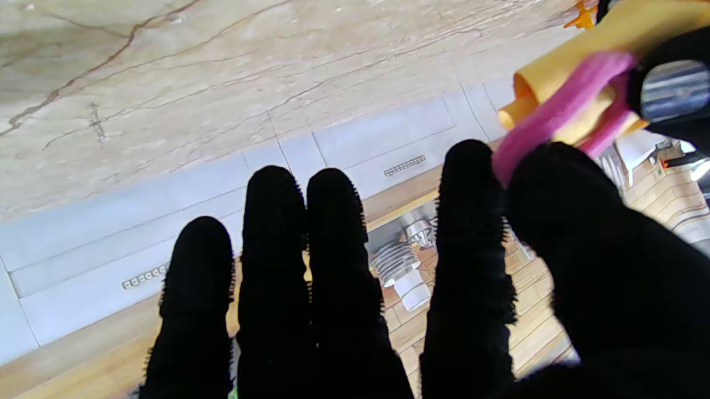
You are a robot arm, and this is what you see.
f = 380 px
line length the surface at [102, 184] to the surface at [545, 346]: 61.0 centimeters.
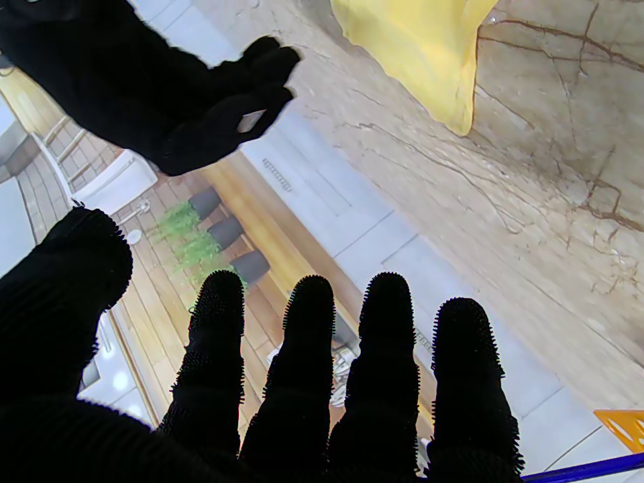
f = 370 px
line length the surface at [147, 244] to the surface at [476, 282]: 51.1 centimeters.
